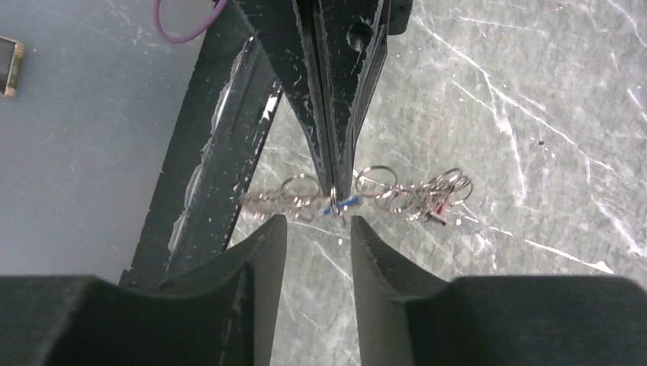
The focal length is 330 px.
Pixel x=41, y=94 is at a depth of 461 mm.
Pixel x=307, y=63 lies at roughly 114 mm from the camera.
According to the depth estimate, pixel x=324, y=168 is 146 mm from the camera.
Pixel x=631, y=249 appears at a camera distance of 364 mm.
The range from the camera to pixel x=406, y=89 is 392 mm.
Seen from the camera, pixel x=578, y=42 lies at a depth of 363 mm.
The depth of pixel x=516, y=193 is 379 mm.
